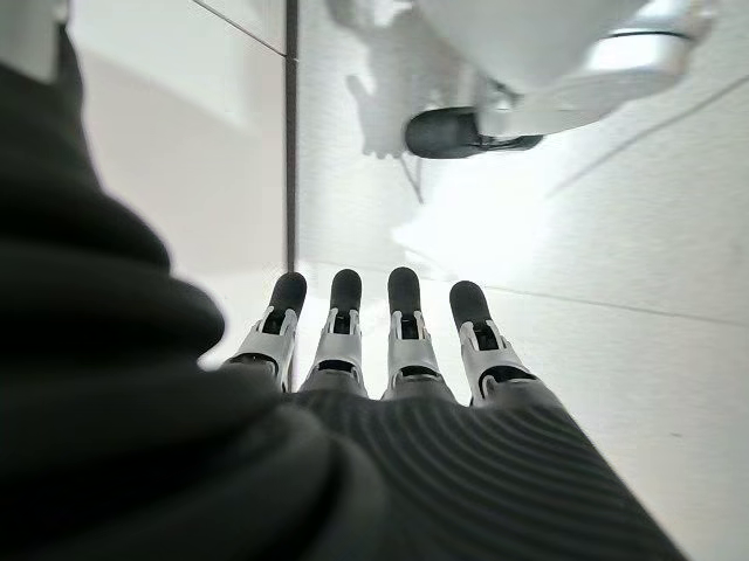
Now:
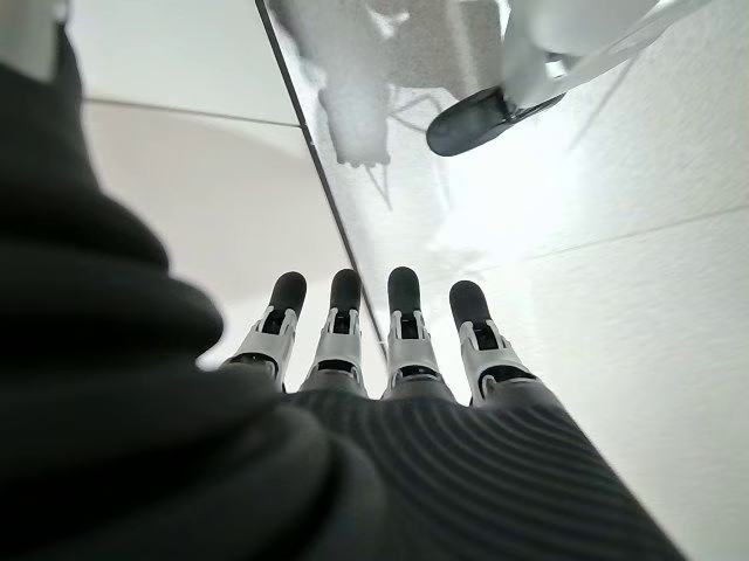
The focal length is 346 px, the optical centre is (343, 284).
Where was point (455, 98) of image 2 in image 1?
[445, 104]
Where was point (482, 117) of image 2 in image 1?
[457, 132]
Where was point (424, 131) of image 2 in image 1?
[402, 123]
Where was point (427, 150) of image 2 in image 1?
[401, 142]
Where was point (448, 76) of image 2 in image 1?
[447, 80]
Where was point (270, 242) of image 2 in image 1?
[195, 154]
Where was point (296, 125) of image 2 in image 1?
[281, 56]
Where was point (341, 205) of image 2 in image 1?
[303, 160]
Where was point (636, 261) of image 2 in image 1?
[535, 320]
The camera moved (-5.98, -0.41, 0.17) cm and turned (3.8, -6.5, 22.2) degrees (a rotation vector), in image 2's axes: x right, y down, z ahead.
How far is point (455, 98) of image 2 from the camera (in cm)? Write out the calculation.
In image 1: (445, 104)
Lens distortion: small
Corrected for the turn = (445, 104) rotated by (-3.8, 6.5, -22.2) degrees = (412, 95)
Parallax in x = 412 − 455 = -43 px
Pixels from centre = 412 − 343 = 69 px
Depth = (focal length × move right − pixels from centre × move ahead) ÷ parallax = (346 × (-5.98) − 69 × 0.17) ÷ (-43) = (-2069.08 − 11.73) ÷ (-43) = -2080.81 ÷ (-43) = 48.4 cm
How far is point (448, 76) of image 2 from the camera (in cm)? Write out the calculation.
In image 1: (447, 80)
Lens distortion: small
Corrected for the turn = (447, 80) rotated by (-3.8, 6.5, -22.2) degrees = (404, 74)
Parallax in x = 404 − 448 = -44 px
Pixels from centre = 404 − 343 = 61 px
Depth = (focal length × move right − pixels from centre × move ahead) ÷ parallax = (346 × (-5.98) − 61 × 0.17) ÷ (-44) = (-2069.08 − 10.37) ÷ (-44) = -2079.45 ÷ (-44) = 47.3 cm
